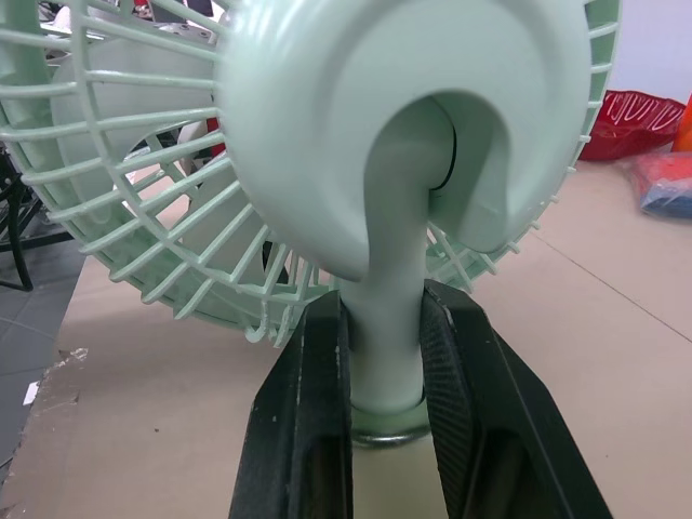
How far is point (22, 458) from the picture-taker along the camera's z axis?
0.708 ft

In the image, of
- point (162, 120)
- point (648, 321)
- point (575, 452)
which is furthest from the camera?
point (648, 321)

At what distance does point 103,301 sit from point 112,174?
0.983 feet

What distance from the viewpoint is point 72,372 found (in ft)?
0.877

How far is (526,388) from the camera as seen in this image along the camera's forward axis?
0.064 meters

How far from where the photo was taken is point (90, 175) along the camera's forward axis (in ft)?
0.268

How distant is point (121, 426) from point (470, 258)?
0.700 ft

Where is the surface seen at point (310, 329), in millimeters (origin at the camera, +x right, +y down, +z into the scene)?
(-6, 12, 71)

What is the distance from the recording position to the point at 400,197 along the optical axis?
2.67 inches

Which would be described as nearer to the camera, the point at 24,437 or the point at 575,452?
the point at 575,452

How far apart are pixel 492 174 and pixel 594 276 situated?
293mm

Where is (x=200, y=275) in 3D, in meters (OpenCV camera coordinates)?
(-0.030, 0.003, 0.087)

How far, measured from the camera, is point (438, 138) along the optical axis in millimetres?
64

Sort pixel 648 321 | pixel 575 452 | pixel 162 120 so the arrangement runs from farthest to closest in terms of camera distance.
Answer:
pixel 648 321
pixel 162 120
pixel 575 452

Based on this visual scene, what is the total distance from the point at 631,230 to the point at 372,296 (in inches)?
14.37

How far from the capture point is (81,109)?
0.255 feet

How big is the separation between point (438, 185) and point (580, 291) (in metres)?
0.267

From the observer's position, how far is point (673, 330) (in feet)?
0.832

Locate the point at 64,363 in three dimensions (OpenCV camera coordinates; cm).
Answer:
(-18.7, 6.9, 27.5)

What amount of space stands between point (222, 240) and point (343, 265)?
34 mm

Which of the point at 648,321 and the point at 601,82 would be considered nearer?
the point at 601,82

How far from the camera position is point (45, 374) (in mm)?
269
